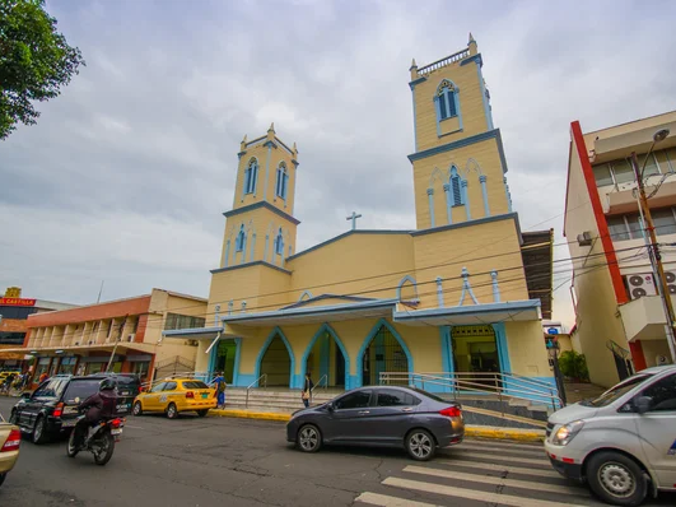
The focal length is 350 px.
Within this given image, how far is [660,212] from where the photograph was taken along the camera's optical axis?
15.9 m

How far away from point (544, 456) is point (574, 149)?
18.7m

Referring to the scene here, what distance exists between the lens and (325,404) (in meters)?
7.80

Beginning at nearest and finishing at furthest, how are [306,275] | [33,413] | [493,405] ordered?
[33,413]
[493,405]
[306,275]

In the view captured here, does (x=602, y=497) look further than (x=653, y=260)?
No

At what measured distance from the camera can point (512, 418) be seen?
416 inches

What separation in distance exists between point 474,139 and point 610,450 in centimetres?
1600

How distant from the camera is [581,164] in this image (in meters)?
17.5

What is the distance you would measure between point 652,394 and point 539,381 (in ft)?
29.7

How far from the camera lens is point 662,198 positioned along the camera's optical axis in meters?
15.3

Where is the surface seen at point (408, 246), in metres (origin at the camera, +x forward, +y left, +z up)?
(19.35, -3.97, 0.40)

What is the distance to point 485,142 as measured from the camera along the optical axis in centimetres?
1730

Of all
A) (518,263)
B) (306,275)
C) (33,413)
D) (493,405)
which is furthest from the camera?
(306,275)

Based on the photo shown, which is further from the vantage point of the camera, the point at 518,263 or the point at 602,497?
the point at 518,263

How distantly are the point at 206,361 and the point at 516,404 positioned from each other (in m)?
18.3

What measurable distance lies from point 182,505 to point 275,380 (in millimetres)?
18150

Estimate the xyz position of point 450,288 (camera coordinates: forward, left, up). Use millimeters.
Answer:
(15475, -5093, -1585)

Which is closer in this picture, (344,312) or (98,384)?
(98,384)

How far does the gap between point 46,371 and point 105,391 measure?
4126cm

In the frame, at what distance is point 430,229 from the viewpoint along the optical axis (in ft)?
55.2

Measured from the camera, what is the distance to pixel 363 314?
1600cm

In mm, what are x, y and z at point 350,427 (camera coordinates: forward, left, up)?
(7363, -279, -3709)

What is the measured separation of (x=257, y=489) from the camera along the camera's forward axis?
16.8 ft
